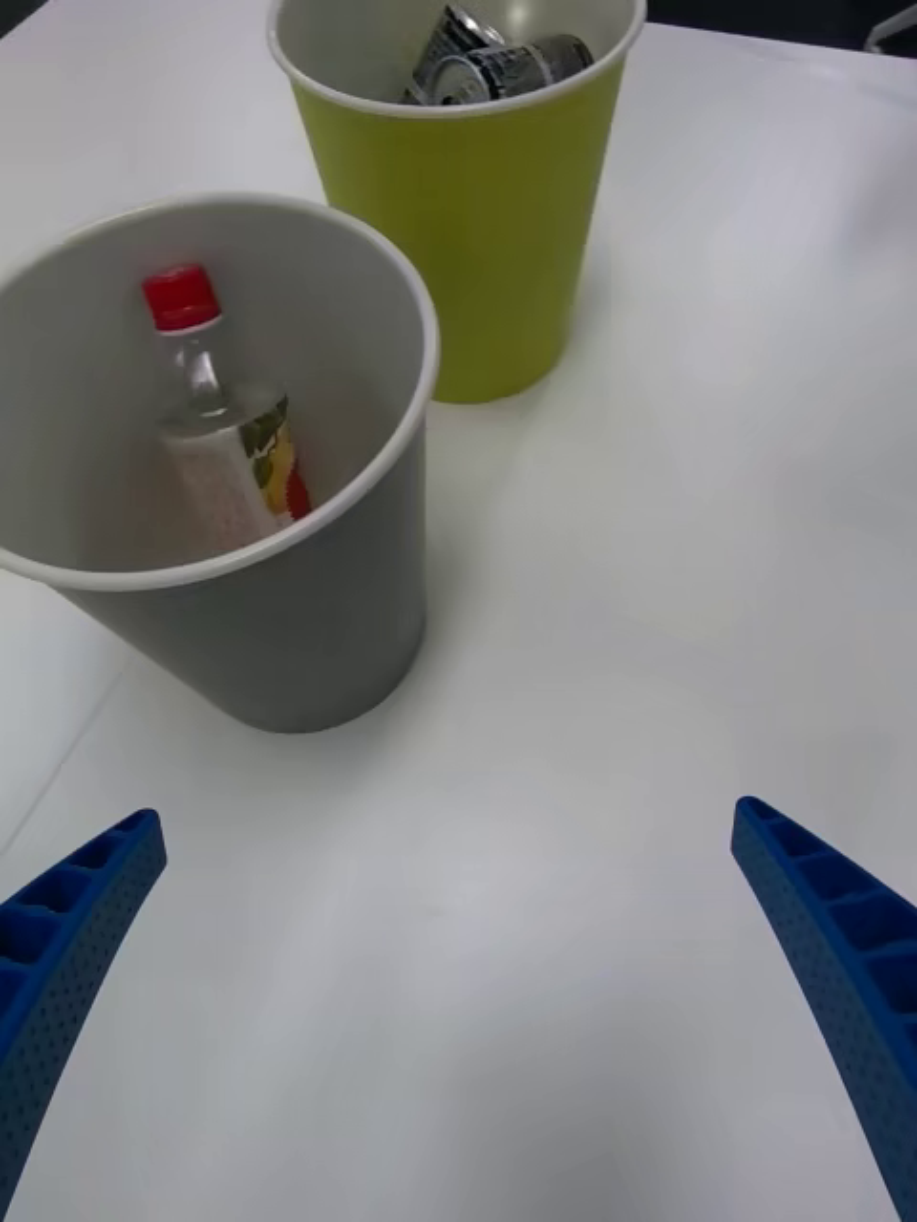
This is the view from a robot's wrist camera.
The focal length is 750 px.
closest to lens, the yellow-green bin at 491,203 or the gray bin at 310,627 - The gray bin
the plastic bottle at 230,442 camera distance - 37 cm
